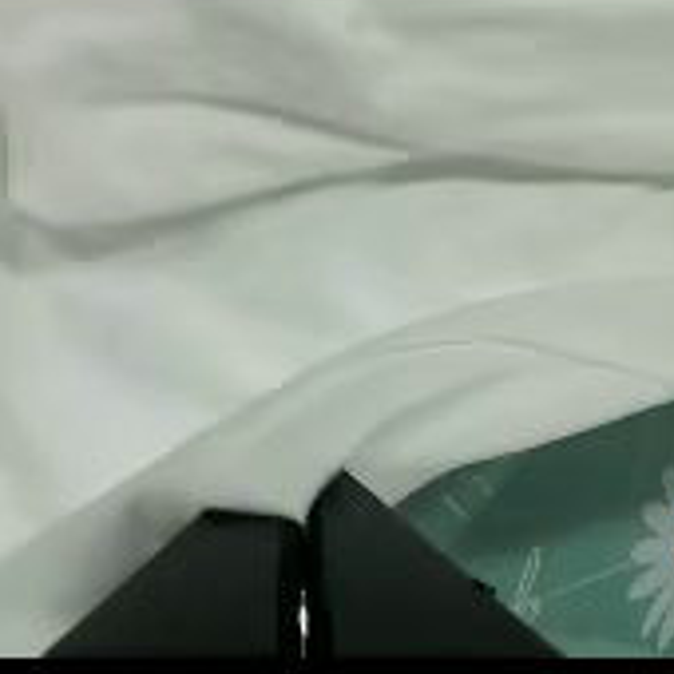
Point (616, 517) appears at a camera distance of 0.452 metres.
The z-distance from the camera to point (580, 596) is 0.447 metres.
The depth of point (652, 501) is 0.466 metres.
The estimated depth of point (580, 557) from the camera is 0.441 metres.
The depth of point (457, 545) is 0.390 metres.
The z-distance from the camera to point (632, 485) is 0.454 metres.
The vector from point (580, 557) to point (457, 545) has a length of 0.083 metres.
The camera's distance to point (545, 469) comes out to 0.413 metres.
